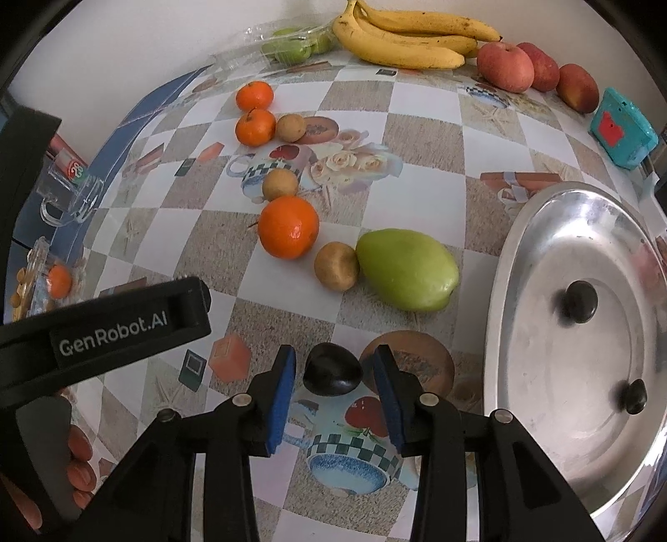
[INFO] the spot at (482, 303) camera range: 12.9 cm
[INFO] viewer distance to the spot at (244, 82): 25.1 cm
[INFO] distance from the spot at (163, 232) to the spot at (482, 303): 25.3 cm
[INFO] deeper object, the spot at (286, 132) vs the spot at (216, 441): the spot at (286, 132)
